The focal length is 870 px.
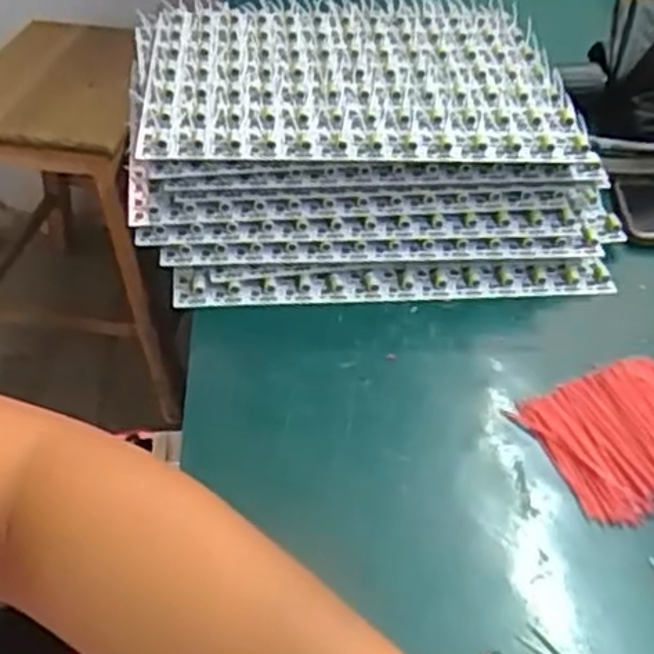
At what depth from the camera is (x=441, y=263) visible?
1.878 feet

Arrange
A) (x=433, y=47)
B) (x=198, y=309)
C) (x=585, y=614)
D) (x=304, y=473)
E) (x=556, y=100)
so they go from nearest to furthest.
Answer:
(x=585, y=614) < (x=304, y=473) < (x=198, y=309) < (x=556, y=100) < (x=433, y=47)

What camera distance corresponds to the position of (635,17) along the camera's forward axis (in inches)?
27.78

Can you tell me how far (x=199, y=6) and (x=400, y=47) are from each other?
181 millimetres

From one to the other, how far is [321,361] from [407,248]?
102 mm

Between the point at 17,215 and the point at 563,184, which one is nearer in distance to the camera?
the point at 563,184

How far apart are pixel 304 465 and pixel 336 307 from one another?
13.4 centimetres

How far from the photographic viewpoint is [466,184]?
57.4 centimetres

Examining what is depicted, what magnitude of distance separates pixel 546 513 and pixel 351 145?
0.26 meters

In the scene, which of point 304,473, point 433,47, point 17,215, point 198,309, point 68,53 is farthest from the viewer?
point 17,215

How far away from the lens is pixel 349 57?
65.5 cm

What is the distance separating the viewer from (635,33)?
0.71 meters

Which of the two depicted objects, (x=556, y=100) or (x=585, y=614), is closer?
(x=585, y=614)

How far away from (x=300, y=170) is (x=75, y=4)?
3.139ft

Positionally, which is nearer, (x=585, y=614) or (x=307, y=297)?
(x=585, y=614)

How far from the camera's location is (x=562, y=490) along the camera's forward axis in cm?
45.7

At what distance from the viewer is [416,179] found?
22.41 inches

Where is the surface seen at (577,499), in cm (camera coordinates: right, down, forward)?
(12.9, 8.9, 45.2)

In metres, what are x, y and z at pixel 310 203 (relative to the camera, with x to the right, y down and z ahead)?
(-0.011, -0.080, 0.565)

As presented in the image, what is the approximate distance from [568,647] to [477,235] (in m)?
0.28

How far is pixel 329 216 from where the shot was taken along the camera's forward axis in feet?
1.86

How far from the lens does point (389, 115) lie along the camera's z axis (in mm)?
586

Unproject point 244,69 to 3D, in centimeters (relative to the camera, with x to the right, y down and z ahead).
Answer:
(-6.0, -18.7, 63.3)
